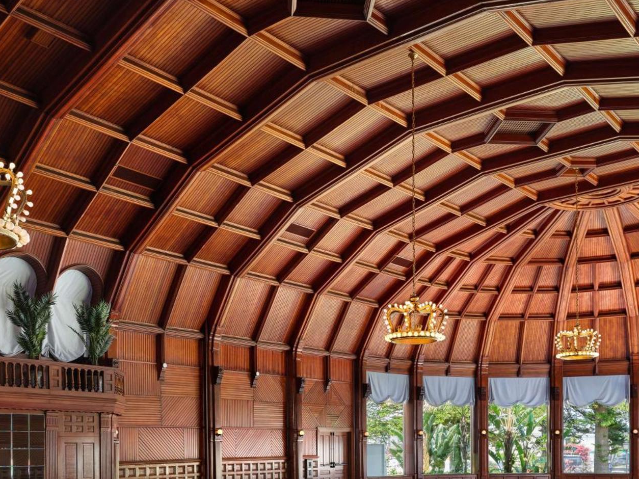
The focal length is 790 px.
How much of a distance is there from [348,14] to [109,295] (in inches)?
412

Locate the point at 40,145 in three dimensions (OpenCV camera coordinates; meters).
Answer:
(-5.75, -1.91, 16.71)

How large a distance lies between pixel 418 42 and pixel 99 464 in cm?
1233

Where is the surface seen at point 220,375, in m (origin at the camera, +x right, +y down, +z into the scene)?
(-2.95, 4.08, 23.51)

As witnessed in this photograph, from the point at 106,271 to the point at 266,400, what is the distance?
287 inches

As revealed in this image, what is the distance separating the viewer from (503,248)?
2913cm

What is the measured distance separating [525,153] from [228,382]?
437 inches

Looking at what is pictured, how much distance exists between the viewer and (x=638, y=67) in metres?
16.1

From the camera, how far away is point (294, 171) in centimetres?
2114

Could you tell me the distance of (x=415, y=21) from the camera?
1496 centimetres

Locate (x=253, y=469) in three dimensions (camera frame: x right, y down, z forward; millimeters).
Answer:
(-2064, 7197, 24406)

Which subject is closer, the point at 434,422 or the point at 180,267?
the point at 180,267

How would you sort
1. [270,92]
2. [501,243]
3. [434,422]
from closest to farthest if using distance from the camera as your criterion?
[270,92], [501,243], [434,422]

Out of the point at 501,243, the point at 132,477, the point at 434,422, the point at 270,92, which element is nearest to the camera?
the point at 270,92

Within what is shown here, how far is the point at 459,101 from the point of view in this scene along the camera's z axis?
1864cm

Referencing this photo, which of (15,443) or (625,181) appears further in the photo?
(625,181)

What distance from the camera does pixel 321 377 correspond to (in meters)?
27.6

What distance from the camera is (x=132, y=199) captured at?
1969 centimetres

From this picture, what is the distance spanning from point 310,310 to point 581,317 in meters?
12.4

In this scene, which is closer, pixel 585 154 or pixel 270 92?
pixel 270 92

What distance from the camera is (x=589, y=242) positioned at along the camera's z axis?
2906 cm

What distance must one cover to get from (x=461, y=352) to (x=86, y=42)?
21.4 meters

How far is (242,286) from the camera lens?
24246 millimetres
